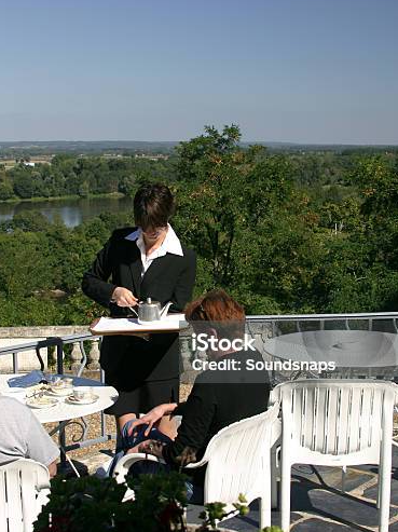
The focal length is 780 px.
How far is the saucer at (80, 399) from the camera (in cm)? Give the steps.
Edges: (66, 401), (98, 398)
Real size ≈ 14.1 cm
Size in pixels = √((98 − 66)² + (401 − 398)²) = 32 px
Distance = focal length × real size ÷ size in pixels = 780 × 14.1 ÷ 32 = 343.7 cm
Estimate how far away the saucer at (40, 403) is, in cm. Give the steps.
Edges: (26, 404), (58, 400)
Real size ≈ 13.8 cm
Size in pixels = √((58 − 26)² + (404 − 400)²) = 32 px
Distance = focal length × real size ÷ size in pixels = 780 × 13.8 ÷ 32 = 336.4 cm
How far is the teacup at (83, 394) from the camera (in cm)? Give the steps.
Edges: (73, 395), (95, 395)
Real size ≈ 9.7 cm
Size in pixels = 95 − 73 = 22 px
Distance = focal length × real size ÷ size in pixels = 780 × 9.7 ÷ 22 = 343.9 cm
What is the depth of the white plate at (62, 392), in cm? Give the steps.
Edges: (48, 392), (73, 392)
Real size ≈ 10.9 cm
Size in pixels = 73 − 48 = 25 px
Distance = focal length × real size ÷ size in pixels = 780 × 10.9 ÷ 25 = 340.1 cm
